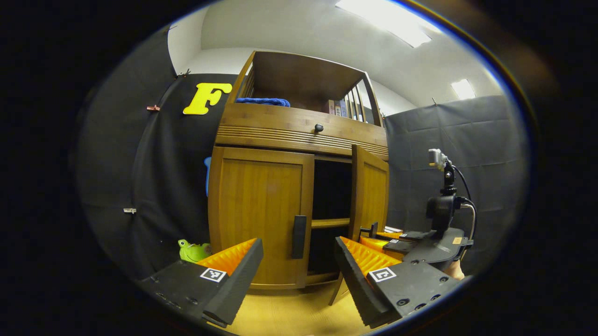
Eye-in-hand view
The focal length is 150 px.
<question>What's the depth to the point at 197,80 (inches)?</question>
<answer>29.4 inches</answer>
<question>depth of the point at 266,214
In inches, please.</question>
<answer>14.4 inches</answer>
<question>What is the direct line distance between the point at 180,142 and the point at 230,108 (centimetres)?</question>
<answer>57.0 centimetres</answer>
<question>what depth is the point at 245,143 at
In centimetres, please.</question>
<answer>37.2 centimetres</answer>
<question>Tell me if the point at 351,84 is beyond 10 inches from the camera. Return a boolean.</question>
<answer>True</answer>
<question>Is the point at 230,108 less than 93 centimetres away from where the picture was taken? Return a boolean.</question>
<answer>True</answer>
